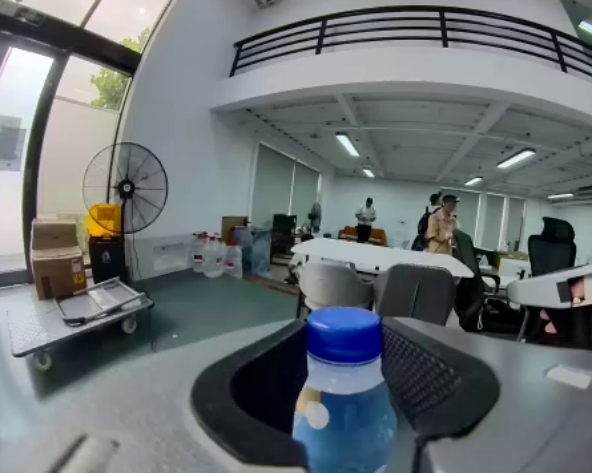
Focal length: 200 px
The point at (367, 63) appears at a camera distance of 1.57 m.
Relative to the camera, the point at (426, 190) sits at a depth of 4.76 m.
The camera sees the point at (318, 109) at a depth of 2.92 m.
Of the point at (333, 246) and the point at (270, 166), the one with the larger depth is the point at (270, 166).
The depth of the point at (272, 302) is 2.18 m.
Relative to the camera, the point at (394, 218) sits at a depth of 5.31 m.
